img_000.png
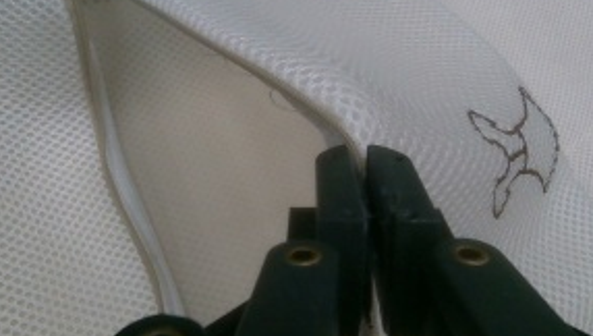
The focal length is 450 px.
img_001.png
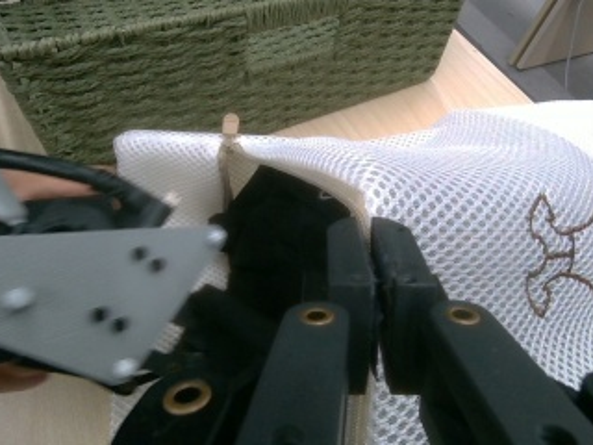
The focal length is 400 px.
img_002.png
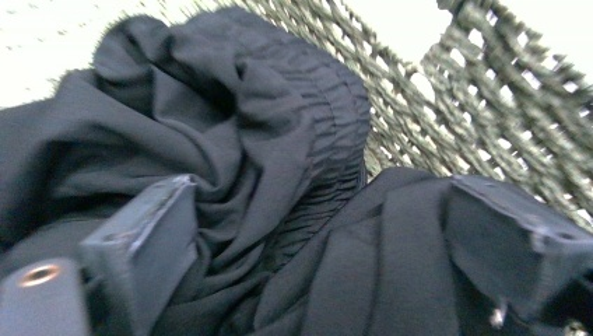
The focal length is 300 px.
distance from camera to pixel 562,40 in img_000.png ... 32 cm
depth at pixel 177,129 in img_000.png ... 24 cm
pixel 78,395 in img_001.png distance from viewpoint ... 24 cm
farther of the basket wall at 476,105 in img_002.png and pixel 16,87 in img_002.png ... pixel 16,87 in img_002.png
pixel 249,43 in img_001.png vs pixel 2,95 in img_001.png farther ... pixel 2,95 in img_001.png
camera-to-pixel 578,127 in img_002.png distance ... 10 cm
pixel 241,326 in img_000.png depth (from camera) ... 6 cm
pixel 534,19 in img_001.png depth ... 114 cm
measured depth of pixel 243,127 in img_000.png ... 25 cm
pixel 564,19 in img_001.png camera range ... 112 cm
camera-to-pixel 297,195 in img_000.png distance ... 24 cm
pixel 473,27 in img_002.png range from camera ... 11 cm
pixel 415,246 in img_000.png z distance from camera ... 8 cm
